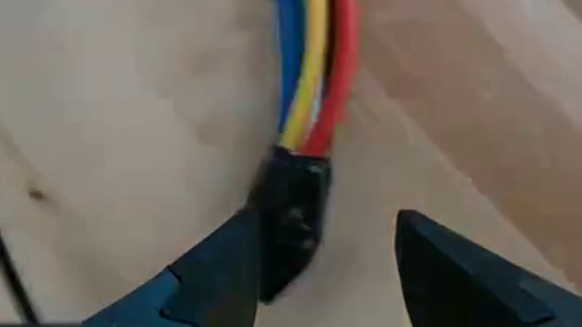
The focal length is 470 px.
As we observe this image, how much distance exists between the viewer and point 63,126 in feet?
0.44

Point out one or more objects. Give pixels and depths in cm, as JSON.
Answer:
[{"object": "small black connector block", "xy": [291, 215], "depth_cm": 11.2}]

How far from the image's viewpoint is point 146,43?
12.7 cm

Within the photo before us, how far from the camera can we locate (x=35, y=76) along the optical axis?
0.440ft

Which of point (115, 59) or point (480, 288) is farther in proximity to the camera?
point (115, 59)

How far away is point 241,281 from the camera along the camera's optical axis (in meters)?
0.08

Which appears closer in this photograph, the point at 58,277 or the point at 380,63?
the point at 380,63

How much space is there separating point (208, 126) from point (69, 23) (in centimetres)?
5.0

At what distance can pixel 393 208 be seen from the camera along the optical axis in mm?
123

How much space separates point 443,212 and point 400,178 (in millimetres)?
14

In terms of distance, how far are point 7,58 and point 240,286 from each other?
0.11m

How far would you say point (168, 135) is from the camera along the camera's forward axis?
0.427 feet

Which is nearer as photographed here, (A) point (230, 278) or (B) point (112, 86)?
(A) point (230, 278)

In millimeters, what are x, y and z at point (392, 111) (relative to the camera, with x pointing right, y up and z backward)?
(26, 13, -119)

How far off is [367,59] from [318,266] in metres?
0.06

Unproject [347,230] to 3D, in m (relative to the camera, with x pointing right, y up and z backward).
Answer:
(0.015, -0.018, -0.126)

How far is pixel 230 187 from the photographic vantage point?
0.13 metres

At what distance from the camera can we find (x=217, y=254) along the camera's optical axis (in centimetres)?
7.8
